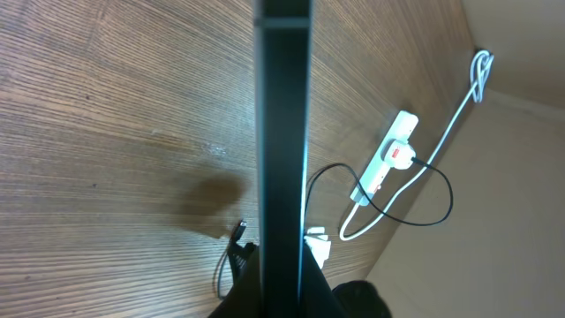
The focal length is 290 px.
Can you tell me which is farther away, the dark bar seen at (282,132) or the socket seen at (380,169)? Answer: The socket.
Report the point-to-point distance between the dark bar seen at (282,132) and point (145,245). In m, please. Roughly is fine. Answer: Approximately 0.32m.
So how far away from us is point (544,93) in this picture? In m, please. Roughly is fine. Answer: Approximately 0.70m.
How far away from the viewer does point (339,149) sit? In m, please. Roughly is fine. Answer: Approximately 0.48m.
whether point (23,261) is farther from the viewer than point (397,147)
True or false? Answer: False.
